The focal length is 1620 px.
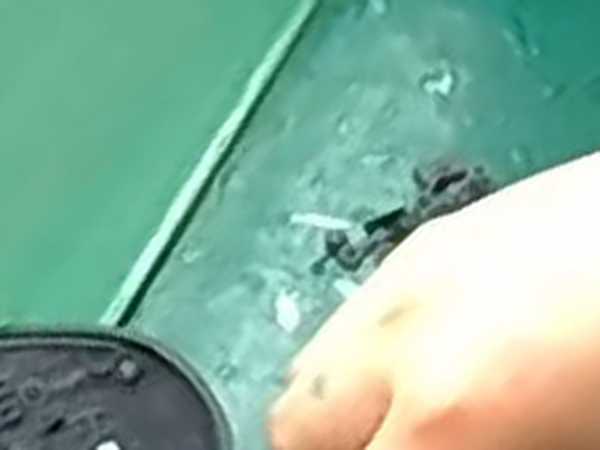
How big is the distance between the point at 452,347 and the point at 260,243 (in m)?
0.141

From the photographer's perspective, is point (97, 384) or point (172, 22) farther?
point (172, 22)

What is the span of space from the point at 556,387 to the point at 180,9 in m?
0.244

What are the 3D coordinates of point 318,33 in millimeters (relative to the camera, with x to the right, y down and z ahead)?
(6, -61, 522)

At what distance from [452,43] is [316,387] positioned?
18.9 centimetres

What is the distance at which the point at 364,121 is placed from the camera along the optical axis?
49.7 centimetres

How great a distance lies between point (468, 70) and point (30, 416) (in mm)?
218

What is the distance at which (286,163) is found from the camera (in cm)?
48.7

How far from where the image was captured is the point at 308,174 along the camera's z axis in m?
0.483

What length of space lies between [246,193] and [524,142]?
0.279ft

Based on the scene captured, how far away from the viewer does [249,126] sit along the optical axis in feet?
1.627

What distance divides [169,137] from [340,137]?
5.2 cm

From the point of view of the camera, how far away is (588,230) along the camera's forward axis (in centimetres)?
34.3

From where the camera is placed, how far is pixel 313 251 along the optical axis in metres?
0.462

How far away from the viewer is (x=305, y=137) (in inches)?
19.44

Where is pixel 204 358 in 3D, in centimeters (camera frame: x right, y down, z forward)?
(-2.6, 3.6, 43.4)

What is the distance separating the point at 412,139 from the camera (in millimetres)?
491

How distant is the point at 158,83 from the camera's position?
0.511 m

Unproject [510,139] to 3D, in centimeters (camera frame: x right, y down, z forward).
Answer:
(6.2, -2.6, 49.7)
